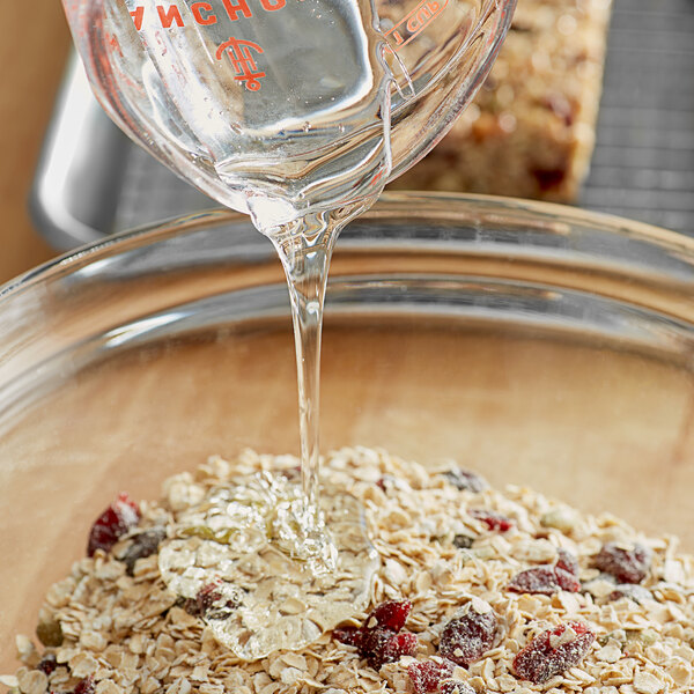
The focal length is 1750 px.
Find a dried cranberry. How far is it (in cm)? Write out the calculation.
Pixel: (553, 652)
Endpoints: (516, 673), (590, 630)
Apparent span = sqrt((590 - 516)^2 + (673 - 630)^2) = 86 px
Real span ≈ 1.5 cm
Depth = focal length * real span / apparent span = 1750 * 1.5 / 86 = 30.5 cm
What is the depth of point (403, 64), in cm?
27.2
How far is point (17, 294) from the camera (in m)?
0.345
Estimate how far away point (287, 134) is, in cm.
27.1
